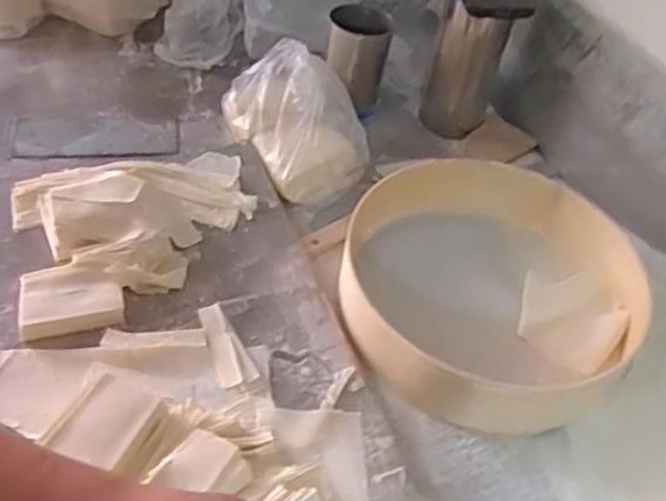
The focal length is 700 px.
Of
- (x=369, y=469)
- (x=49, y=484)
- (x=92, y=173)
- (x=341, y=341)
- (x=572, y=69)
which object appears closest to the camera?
(x=49, y=484)

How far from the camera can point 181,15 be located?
38.83 inches

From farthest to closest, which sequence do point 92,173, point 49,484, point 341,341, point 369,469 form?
1. point 92,173
2. point 341,341
3. point 369,469
4. point 49,484

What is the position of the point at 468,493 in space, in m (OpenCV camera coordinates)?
(0.116, 0.208, 0.612)

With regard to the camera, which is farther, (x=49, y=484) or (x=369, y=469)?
(x=369, y=469)

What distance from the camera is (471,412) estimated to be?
0.637m

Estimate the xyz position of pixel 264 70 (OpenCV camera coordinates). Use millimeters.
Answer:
(-84, -219, 850)

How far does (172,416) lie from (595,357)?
16.62 inches

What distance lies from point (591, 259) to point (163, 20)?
2.167ft

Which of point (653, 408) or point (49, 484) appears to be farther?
point (653, 408)

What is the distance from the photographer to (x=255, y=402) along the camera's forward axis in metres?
0.618

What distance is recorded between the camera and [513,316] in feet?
2.433

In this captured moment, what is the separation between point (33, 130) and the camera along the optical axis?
85.7 centimetres

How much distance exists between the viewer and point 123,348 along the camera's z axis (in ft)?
2.064

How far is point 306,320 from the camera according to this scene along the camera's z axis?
0.698m

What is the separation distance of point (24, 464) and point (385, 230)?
0.532 meters

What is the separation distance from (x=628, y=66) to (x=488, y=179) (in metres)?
0.199

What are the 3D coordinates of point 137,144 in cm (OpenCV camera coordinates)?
(-24.2, -13.1, 86.3)

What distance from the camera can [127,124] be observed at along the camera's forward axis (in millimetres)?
895

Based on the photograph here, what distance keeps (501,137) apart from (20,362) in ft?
2.183

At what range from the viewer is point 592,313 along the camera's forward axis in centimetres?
74.2

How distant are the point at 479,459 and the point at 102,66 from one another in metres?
0.718

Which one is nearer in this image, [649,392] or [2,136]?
[649,392]
